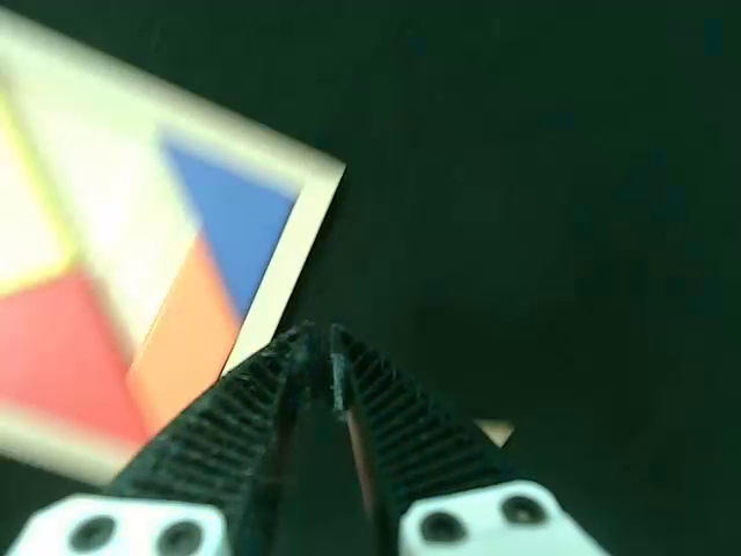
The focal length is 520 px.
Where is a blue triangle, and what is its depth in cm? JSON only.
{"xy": [243, 211], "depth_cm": 17.0}
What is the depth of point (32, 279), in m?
0.16
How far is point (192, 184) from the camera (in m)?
0.17
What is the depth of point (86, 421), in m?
0.16
